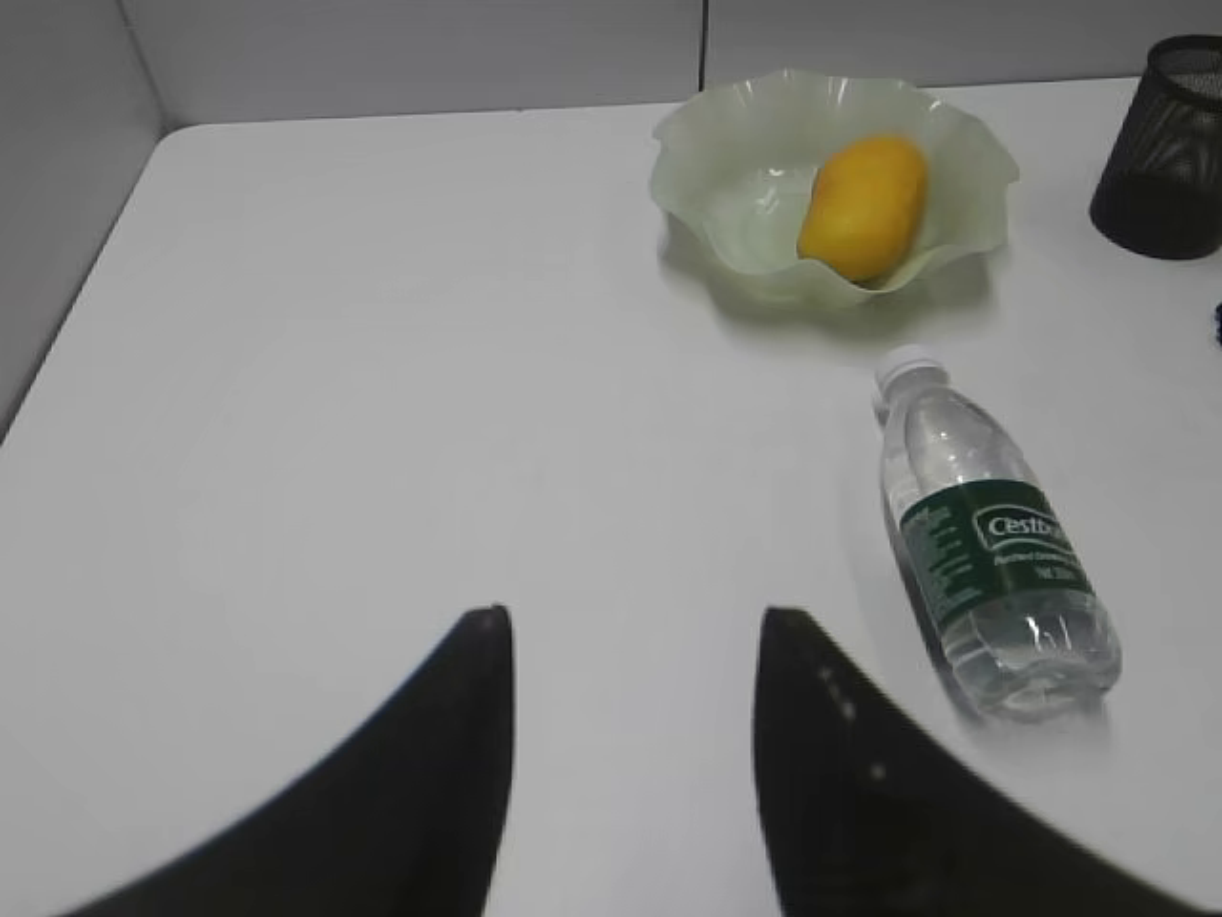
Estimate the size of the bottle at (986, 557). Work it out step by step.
True size ≈ 17.3 cm
Endpoints: (887, 358), (1062, 708)
Apparent size = sqrt((1062 - 887)^2 + (708 - 358)^2) = 391 px
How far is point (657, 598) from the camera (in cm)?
40.3
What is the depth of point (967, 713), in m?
0.36
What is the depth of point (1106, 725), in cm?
36.0
